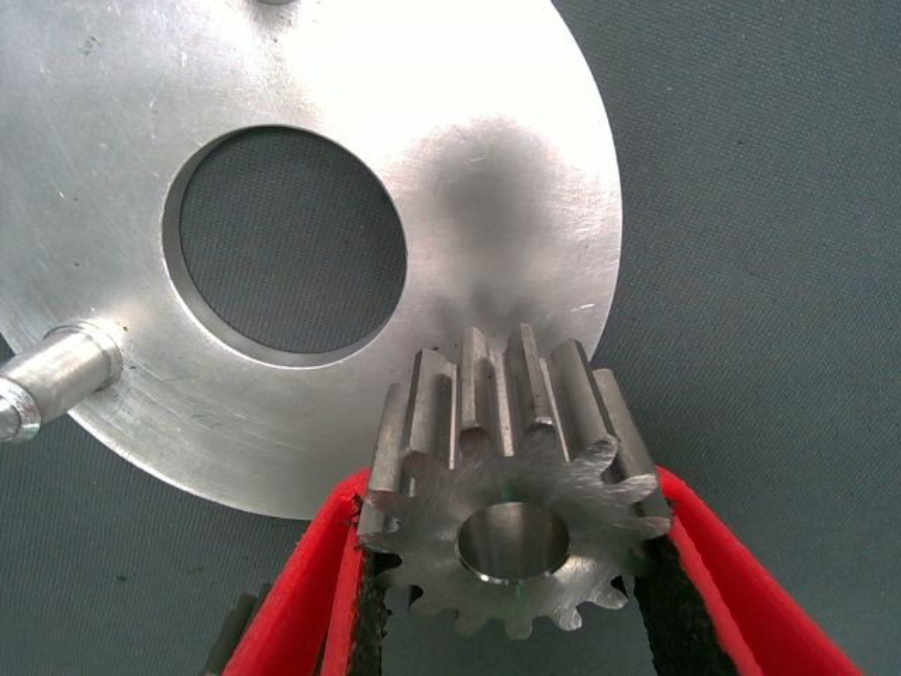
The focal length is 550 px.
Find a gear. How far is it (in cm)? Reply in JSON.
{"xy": [514, 499], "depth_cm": 7.1}
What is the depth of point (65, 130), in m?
0.10
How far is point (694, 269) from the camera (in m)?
0.11
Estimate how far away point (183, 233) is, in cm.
11.0
